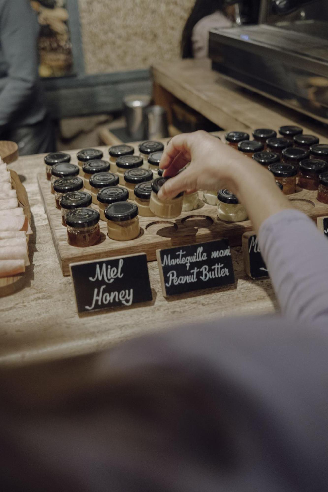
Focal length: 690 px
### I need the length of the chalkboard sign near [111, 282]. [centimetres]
8.8

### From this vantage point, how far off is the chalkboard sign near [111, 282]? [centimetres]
81.1

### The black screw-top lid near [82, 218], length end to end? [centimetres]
4.3

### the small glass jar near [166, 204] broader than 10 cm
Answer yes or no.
no

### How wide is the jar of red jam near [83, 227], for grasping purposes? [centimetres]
4.0

